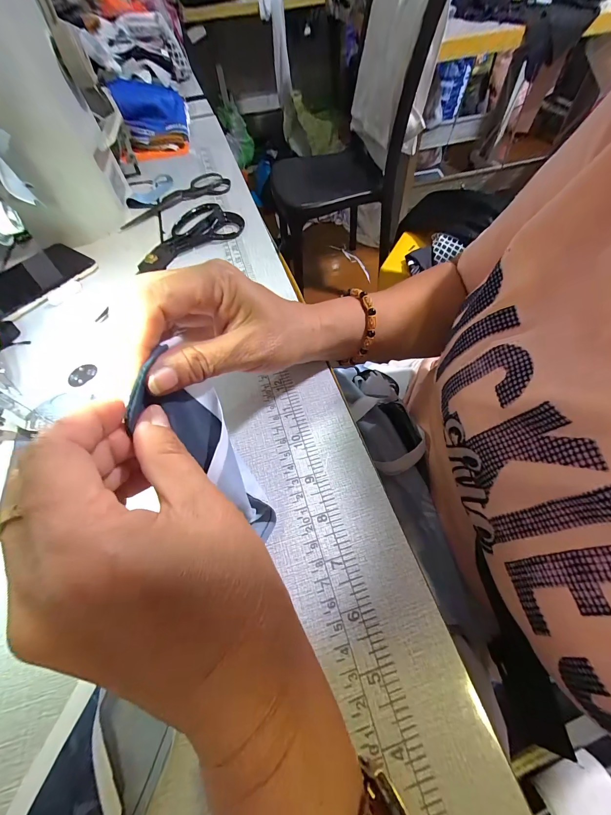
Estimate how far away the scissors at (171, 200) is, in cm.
40.4
